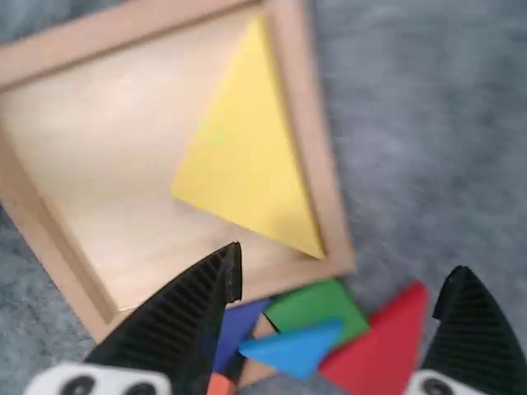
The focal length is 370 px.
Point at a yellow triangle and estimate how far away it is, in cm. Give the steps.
Location: (247, 157)
Edges: (179, 165), (291, 137)
Apparent size = √((291 - 179)² + (165 - 137)²) = 115 px
Physical size ≈ 4.6 cm
Distance from the camera = focal length · physical size / apparent size = 370 · 4.6 / 115 = 14.8 cm
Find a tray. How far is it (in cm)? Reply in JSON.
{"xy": [301, 124], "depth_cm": 14.1}
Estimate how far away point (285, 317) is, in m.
0.173
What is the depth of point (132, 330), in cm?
8.6
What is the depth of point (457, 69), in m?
0.142
